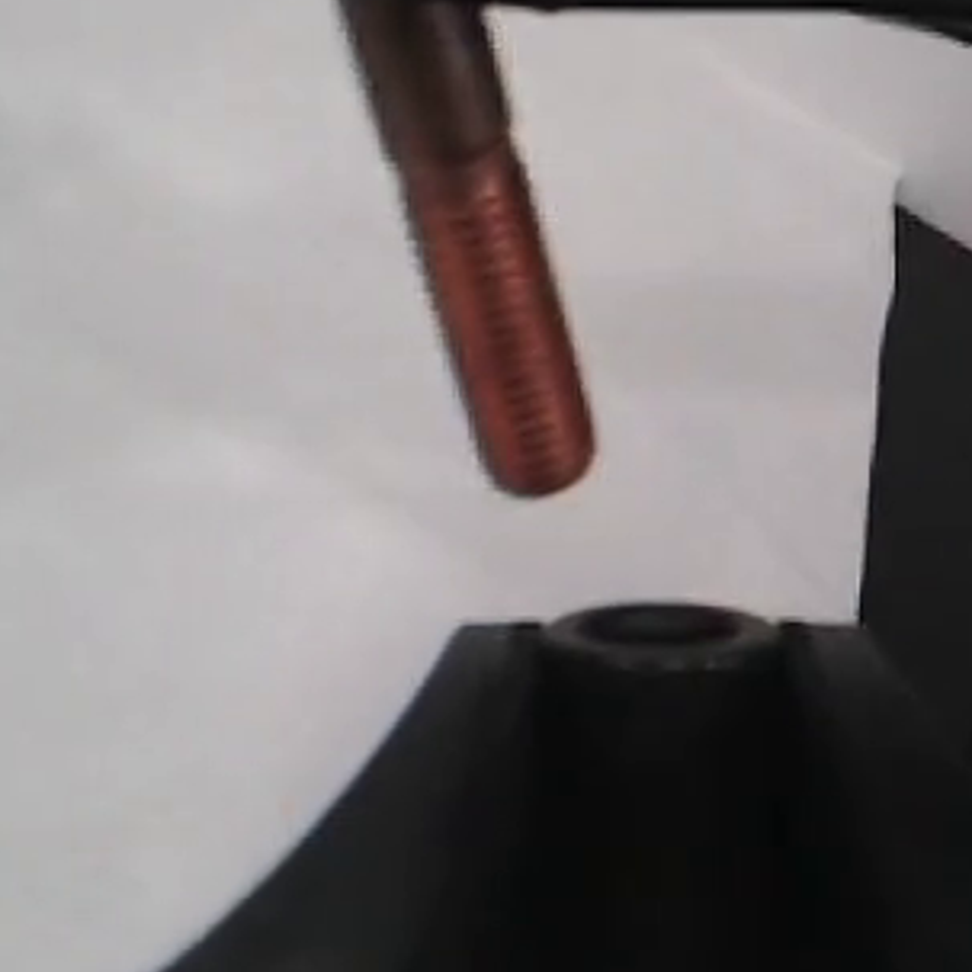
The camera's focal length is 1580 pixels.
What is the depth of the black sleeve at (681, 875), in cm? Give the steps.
Actual span: about 1.6 cm
Edges: (544, 874), (785, 877)
Span in the image = sqrt((785 - 544)^2 + (877 - 874)^2) = 241 px
Depth = focal length * actual span / span in the image = 1580 * 1.6 / 241 = 10.5 cm
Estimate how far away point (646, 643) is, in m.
0.11
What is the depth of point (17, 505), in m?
0.39
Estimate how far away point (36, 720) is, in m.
0.36
